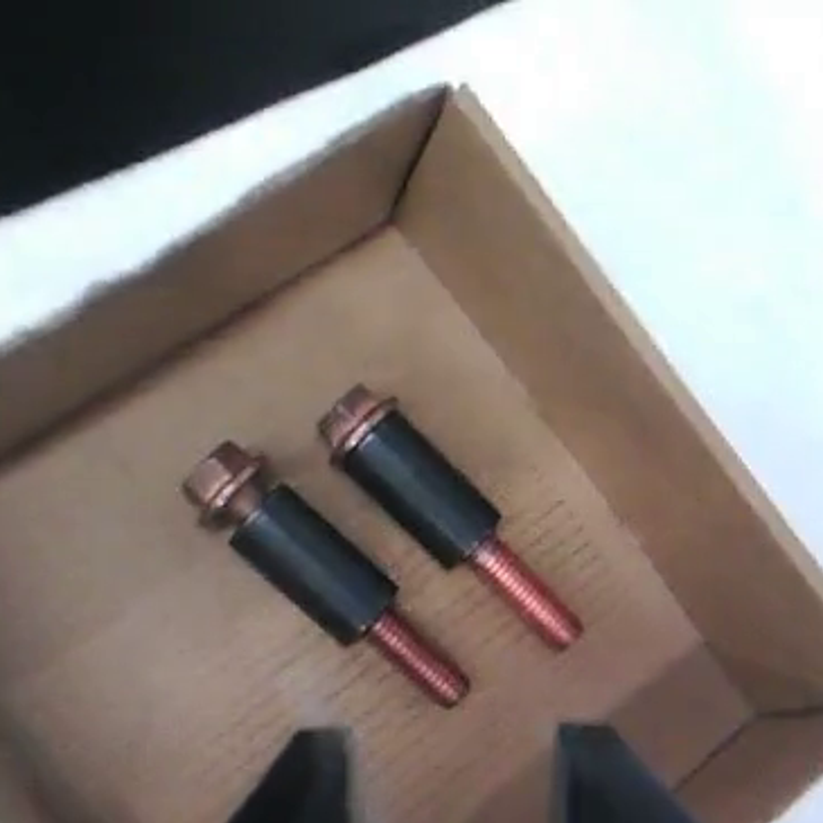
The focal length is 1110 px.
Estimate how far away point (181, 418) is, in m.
0.278
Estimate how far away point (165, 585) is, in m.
0.269
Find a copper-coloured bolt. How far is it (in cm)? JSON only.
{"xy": [370, 438], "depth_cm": 27.4}
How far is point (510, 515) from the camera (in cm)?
29.2
